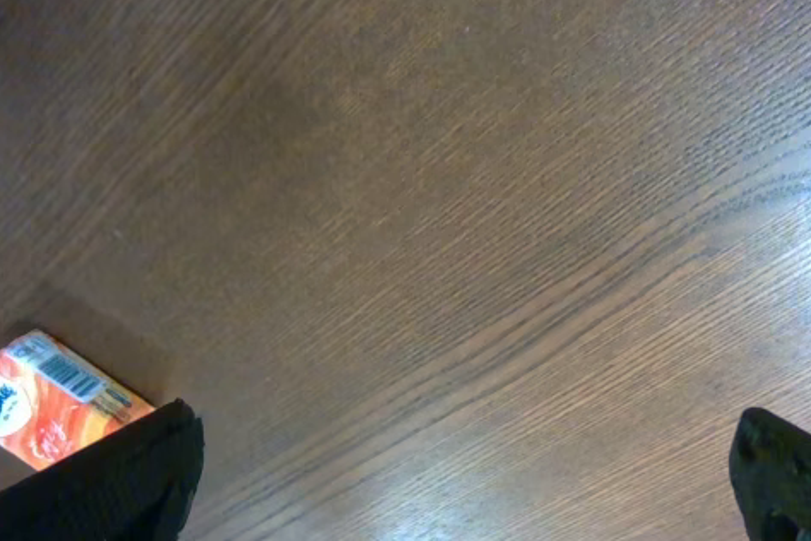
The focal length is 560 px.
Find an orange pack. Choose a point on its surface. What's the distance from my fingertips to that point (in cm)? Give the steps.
Where the fingertips would meet: at (462, 435), depth ≈ 9.5 cm
Orange pack: at (48, 406), depth ≈ 26.8 cm
Forward = object depth − fingertip depth = 26.8 − 9.5 = 17.3 cm
Right of the fingertips ≈ -20.2 cm
Down from the fingertips ≈ 5.1 cm
Distance = √(forward² + right² + down²) = √(17.3² + (-20.2)² + 5.1²) = 27.1 cm
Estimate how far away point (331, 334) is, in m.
0.259
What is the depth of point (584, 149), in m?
0.219
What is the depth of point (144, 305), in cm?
26.9
